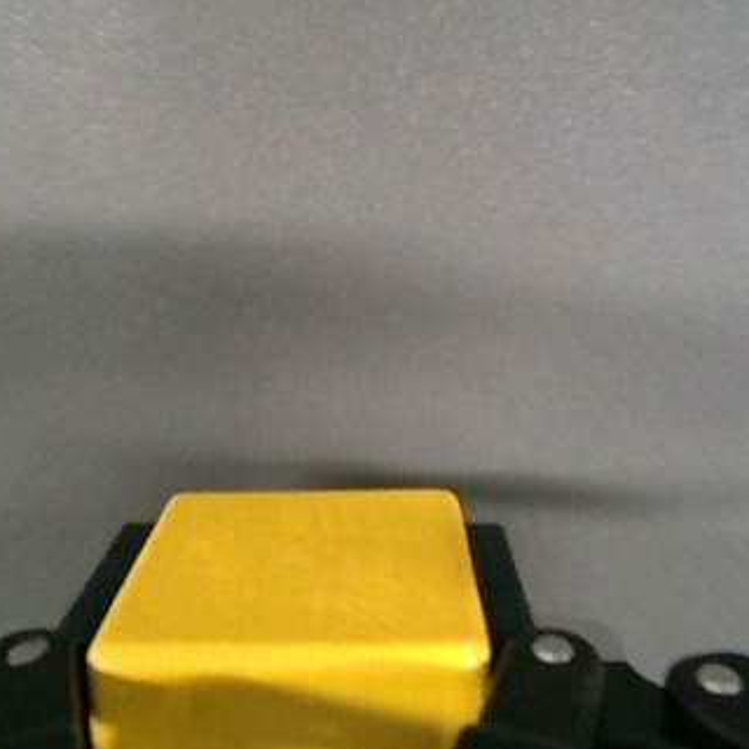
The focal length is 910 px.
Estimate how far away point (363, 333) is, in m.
0.18
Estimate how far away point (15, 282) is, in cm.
18.2
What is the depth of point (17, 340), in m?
0.18
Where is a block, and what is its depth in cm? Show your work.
Position in the image: (291, 633)
Opposite edges: (87, 655), (490, 655)
Apparent size = 490 - 87 = 403 px
Physical size ≈ 4.8 cm
Distance from the camera = focal length * physical size / apparent size = 910 * 4.8 / 403 = 10.8 cm
